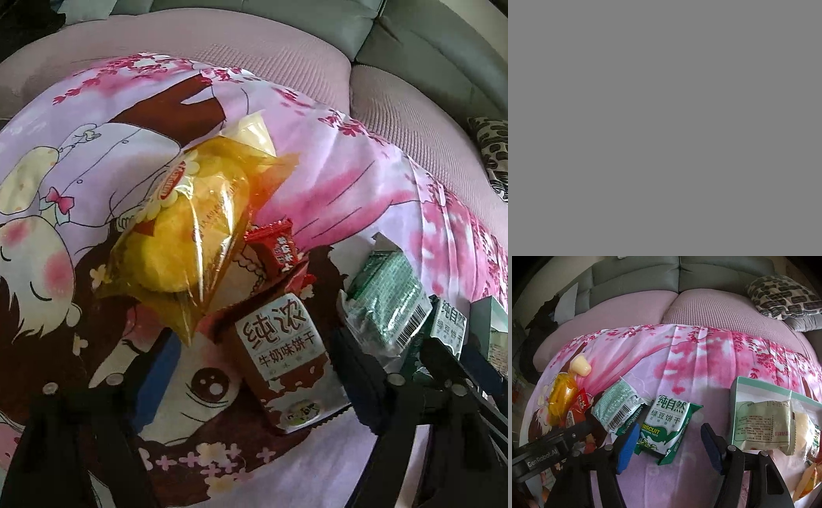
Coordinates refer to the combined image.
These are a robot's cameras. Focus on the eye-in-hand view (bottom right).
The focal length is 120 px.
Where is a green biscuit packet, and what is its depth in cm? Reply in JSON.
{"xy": [665, 427], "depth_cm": 11.5}
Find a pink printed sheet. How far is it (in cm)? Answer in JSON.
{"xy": [686, 357], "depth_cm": 18.7}
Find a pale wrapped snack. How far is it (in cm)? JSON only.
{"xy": [765, 427], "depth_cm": 8.7}
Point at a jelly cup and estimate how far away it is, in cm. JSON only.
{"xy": [580, 366], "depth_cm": 18.0}
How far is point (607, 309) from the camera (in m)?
0.446
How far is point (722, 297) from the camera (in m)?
0.356
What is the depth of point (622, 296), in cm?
56.0
